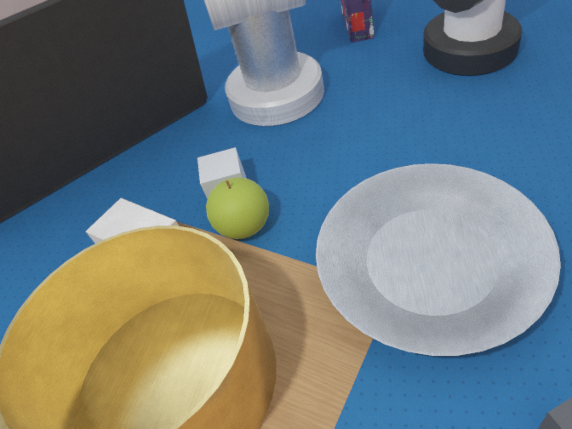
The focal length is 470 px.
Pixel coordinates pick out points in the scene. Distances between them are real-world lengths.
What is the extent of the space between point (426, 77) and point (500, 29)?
107 mm

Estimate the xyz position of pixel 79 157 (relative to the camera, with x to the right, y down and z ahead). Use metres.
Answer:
(-0.242, -0.067, 0.574)

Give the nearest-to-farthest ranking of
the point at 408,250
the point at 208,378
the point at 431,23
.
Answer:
1. the point at 208,378
2. the point at 408,250
3. the point at 431,23

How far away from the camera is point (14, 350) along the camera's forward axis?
336 millimetres

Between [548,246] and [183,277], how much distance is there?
0.31 m

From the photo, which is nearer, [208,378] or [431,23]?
[208,378]

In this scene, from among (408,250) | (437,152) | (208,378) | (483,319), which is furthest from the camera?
(437,152)

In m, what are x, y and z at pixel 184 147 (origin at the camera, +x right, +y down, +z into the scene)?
(-0.126, -0.083, 0.595)

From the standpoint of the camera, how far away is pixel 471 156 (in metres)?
0.49

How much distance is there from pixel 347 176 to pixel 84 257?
0.878 ft

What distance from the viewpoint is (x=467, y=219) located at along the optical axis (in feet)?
1.41

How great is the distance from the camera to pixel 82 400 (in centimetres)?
39.0

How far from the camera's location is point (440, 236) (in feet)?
1.39

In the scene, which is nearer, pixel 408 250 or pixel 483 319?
pixel 483 319

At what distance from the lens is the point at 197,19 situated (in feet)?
2.74

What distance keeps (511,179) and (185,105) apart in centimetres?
41.1

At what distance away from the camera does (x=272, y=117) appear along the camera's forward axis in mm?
575

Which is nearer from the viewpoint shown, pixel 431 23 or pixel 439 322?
pixel 439 322

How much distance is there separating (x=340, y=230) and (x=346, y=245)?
16 mm

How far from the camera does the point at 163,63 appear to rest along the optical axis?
22.01 inches

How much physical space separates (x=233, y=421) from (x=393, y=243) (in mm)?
210

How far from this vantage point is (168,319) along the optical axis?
425 millimetres

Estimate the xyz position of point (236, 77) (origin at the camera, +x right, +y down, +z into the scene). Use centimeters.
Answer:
(-6.4, -17.8, 61.6)
